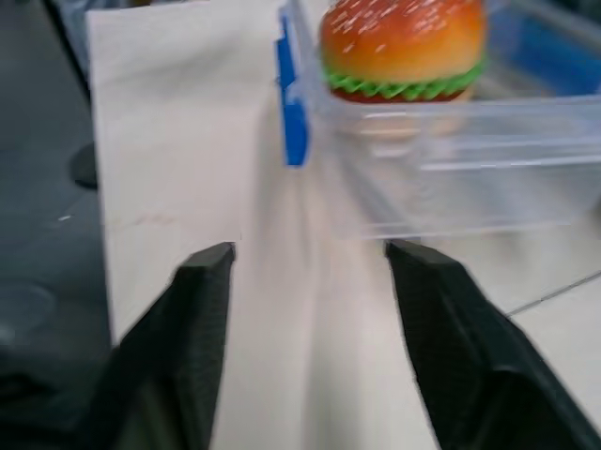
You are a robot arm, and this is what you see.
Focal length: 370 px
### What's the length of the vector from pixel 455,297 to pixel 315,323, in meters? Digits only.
0.113

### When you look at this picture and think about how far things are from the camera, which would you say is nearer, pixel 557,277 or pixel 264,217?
pixel 557,277

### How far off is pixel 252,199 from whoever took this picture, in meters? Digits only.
0.244

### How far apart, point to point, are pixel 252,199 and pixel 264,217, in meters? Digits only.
0.020

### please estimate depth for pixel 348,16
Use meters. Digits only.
0.189

